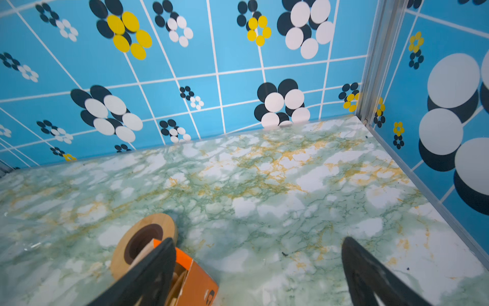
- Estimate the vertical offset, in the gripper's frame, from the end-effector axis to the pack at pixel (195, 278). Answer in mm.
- 94 mm down
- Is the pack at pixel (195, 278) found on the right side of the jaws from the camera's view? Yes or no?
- No
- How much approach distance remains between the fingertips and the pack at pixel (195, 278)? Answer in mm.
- 34 mm
